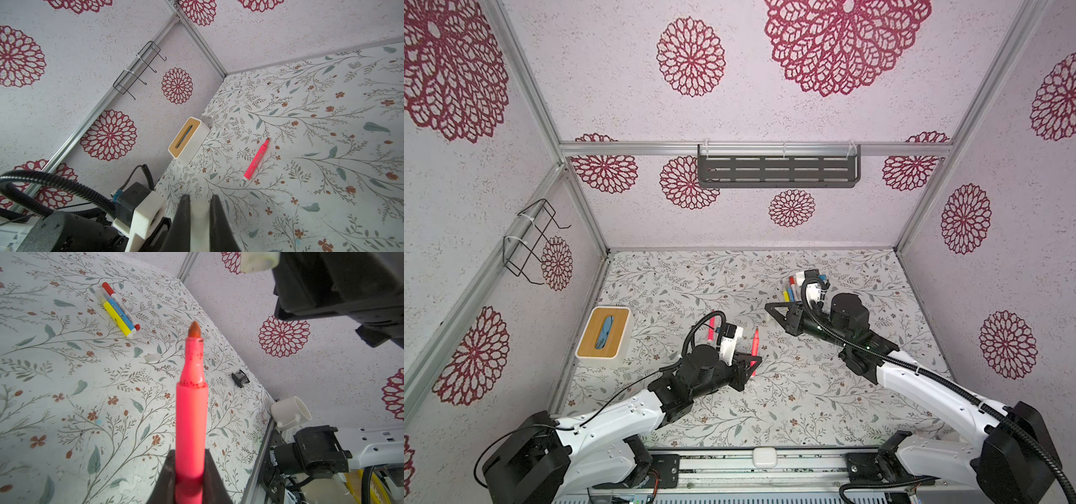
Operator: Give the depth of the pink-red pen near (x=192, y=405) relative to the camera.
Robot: 63 millimeters
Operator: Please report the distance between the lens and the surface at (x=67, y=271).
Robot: 329 millimeters
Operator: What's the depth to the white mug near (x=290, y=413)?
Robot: 456 millimeters
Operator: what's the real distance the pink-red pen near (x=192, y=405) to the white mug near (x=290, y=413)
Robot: 519 millimeters
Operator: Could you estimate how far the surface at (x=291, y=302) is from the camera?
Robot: 97 millimeters
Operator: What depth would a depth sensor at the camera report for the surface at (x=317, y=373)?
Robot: 521 millimeters
